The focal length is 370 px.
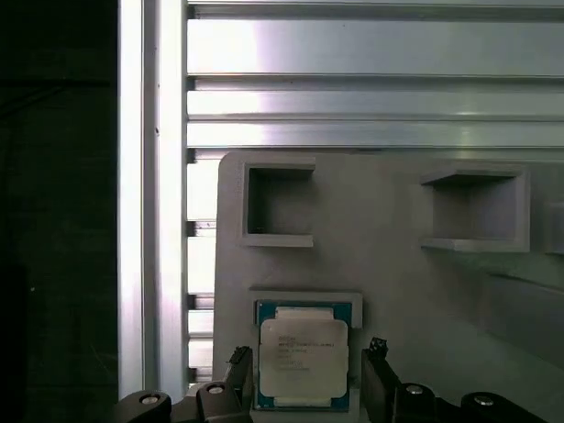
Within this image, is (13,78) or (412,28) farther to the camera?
(13,78)

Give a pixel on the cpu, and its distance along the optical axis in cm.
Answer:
[303, 364], 17.5 cm

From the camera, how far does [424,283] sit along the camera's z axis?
192mm

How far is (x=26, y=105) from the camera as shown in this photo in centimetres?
102.4

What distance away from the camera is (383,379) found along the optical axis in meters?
0.122

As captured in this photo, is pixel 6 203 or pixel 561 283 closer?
pixel 561 283

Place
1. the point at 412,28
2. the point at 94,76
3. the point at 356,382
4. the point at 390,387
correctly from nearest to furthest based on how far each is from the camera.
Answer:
1. the point at 390,387
2. the point at 356,382
3. the point at 412,28
4. the point at 94,76

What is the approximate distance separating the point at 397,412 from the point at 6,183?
1.252 meters

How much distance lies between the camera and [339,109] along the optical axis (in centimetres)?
20.2

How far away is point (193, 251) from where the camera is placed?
0.198 meters

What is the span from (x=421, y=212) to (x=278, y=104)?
9.7 centimetres

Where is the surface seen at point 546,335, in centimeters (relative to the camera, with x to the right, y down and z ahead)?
(10.9, 5.1, 14.7)

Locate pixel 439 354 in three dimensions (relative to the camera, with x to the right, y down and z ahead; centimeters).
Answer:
(8.5, 7.7, 19.2)

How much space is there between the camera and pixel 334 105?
0.202 metres

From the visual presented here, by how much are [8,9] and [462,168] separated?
134.0 cm

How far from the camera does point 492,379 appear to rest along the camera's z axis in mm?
192

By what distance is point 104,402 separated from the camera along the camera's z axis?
1012 millimetres

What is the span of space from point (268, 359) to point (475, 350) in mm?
112
